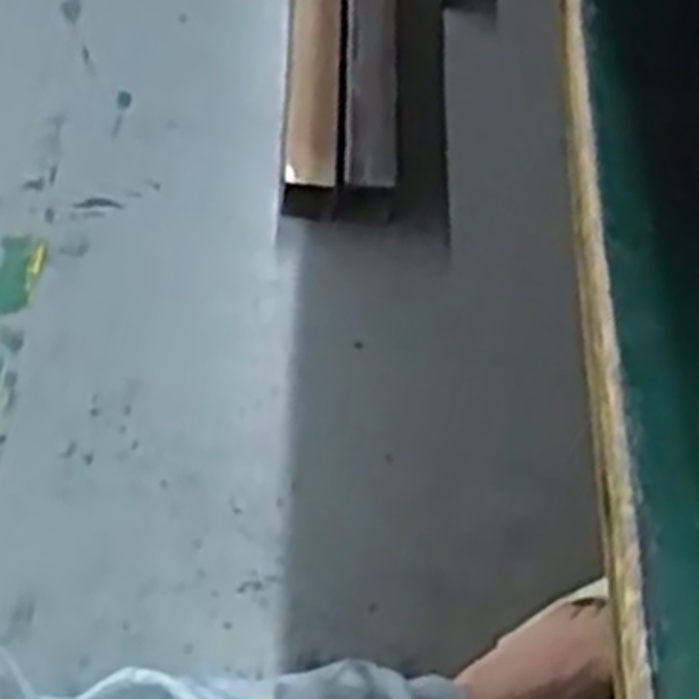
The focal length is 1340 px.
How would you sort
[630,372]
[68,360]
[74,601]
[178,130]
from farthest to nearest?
[178,130], [68,360], [74,601], [630,372]

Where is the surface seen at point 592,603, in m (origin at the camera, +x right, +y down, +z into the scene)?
(0.186, 0.194, 1.022)

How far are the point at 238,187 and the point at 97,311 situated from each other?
198mm

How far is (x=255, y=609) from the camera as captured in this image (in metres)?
1.063

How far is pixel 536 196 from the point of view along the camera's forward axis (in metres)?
1.318

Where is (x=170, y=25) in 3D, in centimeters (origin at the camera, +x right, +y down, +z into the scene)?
(-18.4, -32.8, 140.8)

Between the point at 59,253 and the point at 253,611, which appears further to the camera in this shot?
the point at 59,253

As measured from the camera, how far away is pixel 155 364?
3.913 ft

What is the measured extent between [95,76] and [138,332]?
11.96 inches

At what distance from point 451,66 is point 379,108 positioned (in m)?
0.112

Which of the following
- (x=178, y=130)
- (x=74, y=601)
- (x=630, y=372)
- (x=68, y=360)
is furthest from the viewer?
(x=178, y=130)

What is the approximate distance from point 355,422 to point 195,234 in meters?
0.253

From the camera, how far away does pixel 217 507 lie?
111.9cm

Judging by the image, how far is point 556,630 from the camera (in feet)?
3.310

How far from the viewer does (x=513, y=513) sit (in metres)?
1.145

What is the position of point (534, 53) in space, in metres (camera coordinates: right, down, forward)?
(0.184, -0.294, 1.400)

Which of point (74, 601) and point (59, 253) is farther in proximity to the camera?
point (59, 253)

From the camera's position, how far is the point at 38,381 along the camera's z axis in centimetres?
117.0

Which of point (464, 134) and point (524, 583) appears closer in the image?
point (524, 583)

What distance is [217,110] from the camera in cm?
135.0

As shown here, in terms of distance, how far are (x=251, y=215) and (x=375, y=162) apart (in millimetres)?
172

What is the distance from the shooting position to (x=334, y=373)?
1.216 m

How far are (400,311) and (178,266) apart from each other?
0.697ft
